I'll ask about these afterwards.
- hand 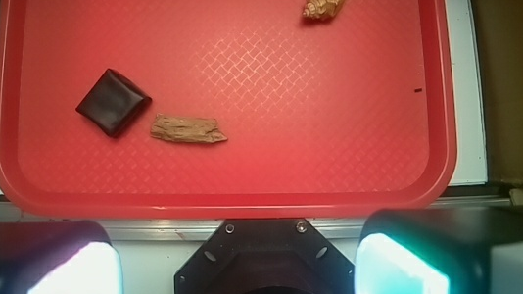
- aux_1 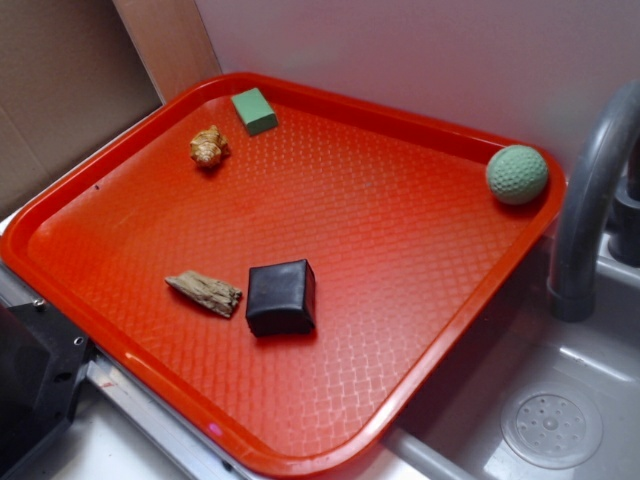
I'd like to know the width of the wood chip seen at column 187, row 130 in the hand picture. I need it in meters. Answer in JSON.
{"answer_m": 0.023}

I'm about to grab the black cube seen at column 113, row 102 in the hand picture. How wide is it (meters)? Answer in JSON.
{"answer_m": 0.044}

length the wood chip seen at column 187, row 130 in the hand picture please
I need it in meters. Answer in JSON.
{"answer_m": 0.063}

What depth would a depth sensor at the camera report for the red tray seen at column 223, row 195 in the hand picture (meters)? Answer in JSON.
{"answer_m": 0.281}

